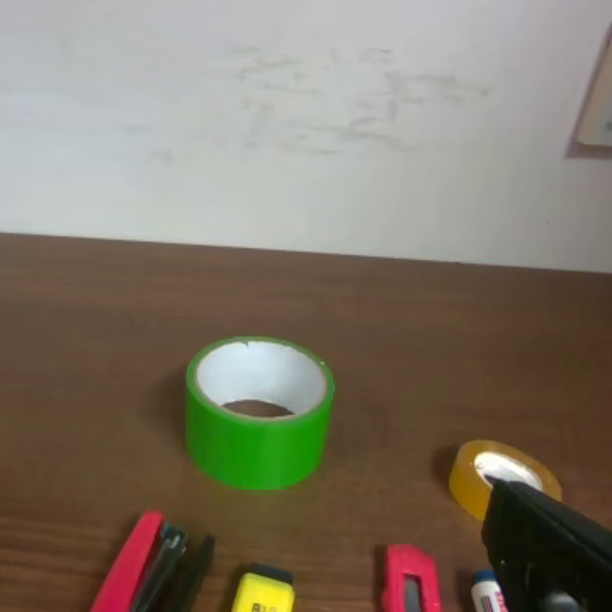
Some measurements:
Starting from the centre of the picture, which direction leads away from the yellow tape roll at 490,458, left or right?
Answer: Left
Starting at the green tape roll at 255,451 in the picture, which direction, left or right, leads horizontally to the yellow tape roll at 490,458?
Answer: Right
